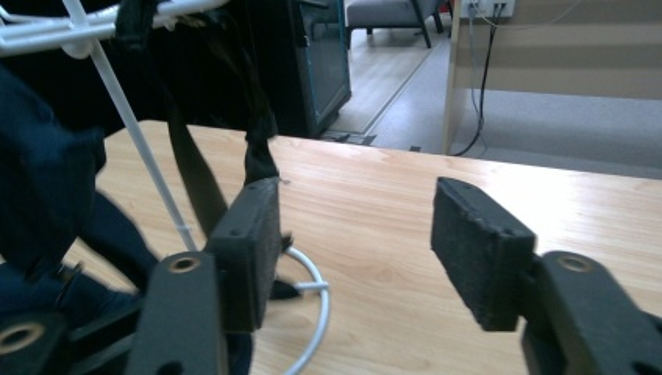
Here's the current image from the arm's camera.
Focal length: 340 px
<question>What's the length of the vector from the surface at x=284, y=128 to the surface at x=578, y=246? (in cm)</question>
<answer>Approximately 143 cm.</answer>
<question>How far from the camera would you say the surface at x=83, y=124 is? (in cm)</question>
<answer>Estimated at 115 cm.</answer>
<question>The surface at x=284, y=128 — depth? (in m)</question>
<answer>Close to 1.60 m.</answer>
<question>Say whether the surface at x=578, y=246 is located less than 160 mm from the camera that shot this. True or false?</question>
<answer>false</answer>
